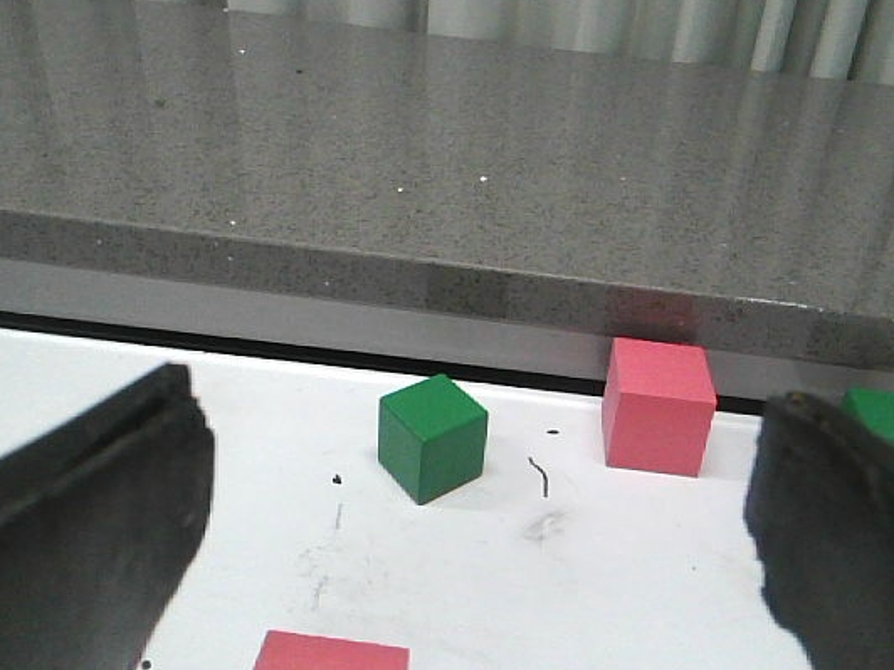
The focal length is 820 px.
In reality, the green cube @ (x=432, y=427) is 7.5 cm wide.
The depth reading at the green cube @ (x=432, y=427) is 47.5 cm.
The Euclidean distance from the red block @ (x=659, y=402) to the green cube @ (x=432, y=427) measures 14.0 cm.
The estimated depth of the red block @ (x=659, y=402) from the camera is 50.4 cm.
